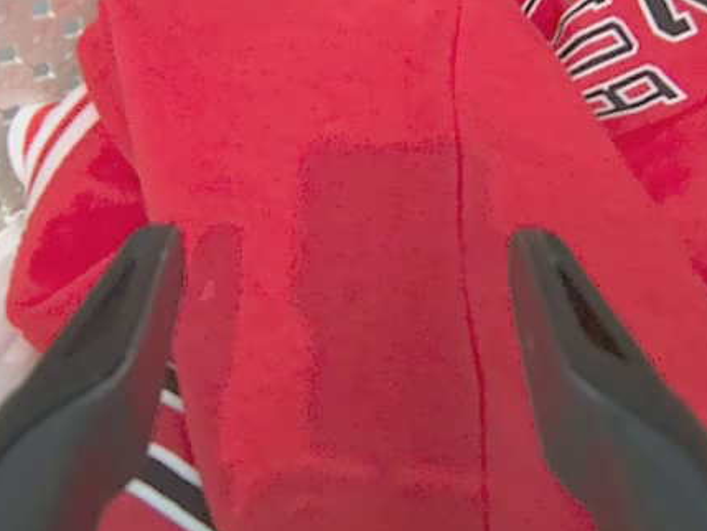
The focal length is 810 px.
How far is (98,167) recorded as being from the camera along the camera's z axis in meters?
0.162

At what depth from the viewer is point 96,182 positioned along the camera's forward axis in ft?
0.532

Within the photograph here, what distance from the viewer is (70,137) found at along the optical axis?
168 millimetres

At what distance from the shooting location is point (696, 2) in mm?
178
